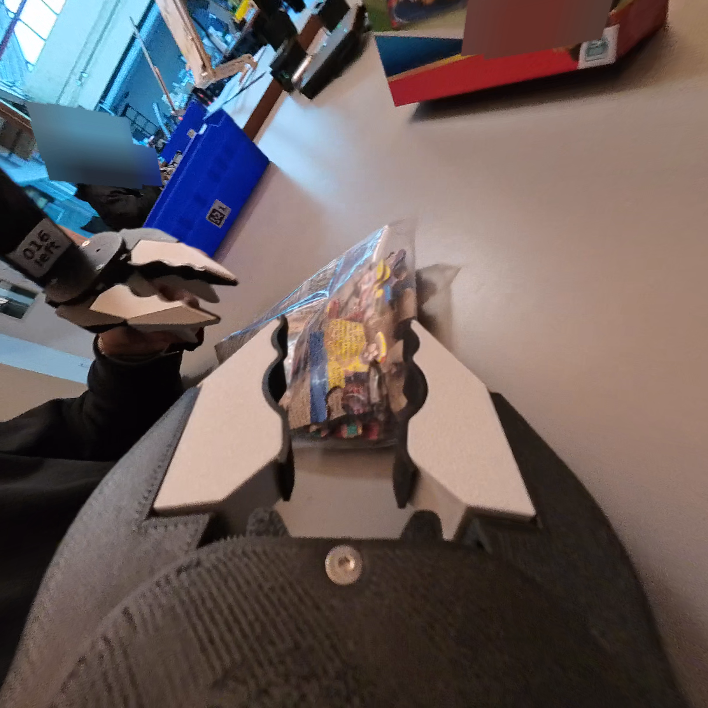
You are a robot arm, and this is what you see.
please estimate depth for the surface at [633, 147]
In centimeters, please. ~14.5 cm
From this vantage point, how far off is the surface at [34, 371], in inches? ~128.0 in
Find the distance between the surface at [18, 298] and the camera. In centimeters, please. ~362.8 cm
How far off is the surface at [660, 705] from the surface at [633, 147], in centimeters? ~19.5 cm
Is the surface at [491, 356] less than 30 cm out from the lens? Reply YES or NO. YES
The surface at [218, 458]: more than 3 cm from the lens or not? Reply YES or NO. YES
